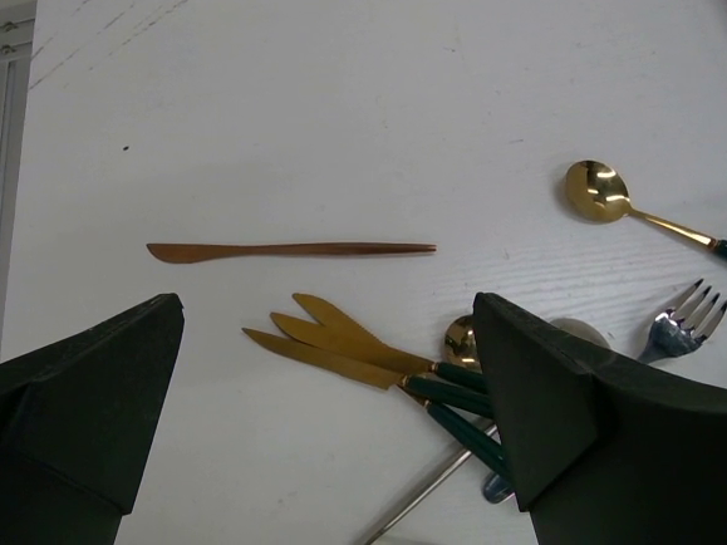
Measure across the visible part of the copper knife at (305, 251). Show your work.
True span: about 20.7 cm
Opposite edges: (151, 253), (435, 251)
Span in pixels = sqrt((435 - 151)^2 + (253 - 251)^2) = 284 px
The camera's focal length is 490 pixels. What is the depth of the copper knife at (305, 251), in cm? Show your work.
Distance = focal length * true span / span in pixels = 490 * 20.7 / 284 = 35.7 cm
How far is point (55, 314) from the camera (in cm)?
35.9
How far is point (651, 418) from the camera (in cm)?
6.2
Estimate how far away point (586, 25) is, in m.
0.381
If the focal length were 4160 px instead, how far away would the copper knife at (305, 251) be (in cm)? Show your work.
Distance = focal length * true span / span in pixels = 4160 * 20.7 / 284 = 303.2 cm
